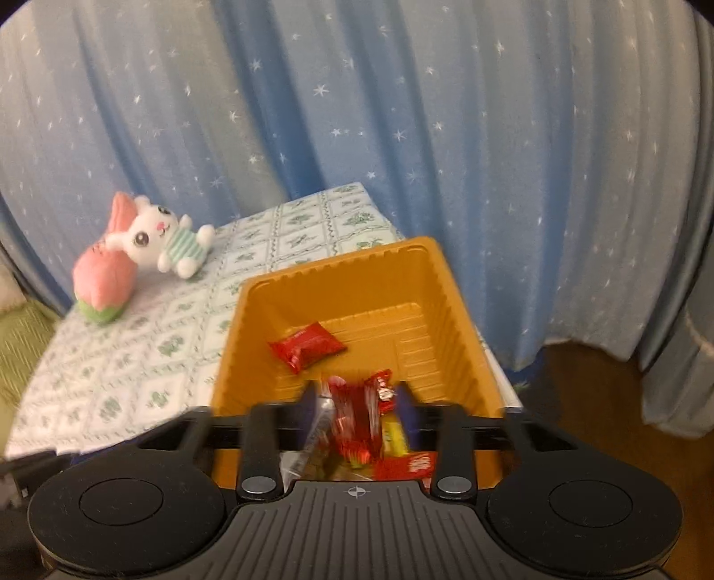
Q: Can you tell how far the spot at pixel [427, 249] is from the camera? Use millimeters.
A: about 327 millimeters
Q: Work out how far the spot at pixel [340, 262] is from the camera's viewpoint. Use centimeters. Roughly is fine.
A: about 35 centimeters
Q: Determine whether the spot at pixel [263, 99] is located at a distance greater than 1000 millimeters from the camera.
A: no
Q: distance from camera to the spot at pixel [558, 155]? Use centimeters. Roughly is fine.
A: about 61 centimeters
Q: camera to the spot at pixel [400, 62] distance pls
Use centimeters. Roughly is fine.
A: about 56 centimeters
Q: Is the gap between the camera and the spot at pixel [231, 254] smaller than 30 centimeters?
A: no
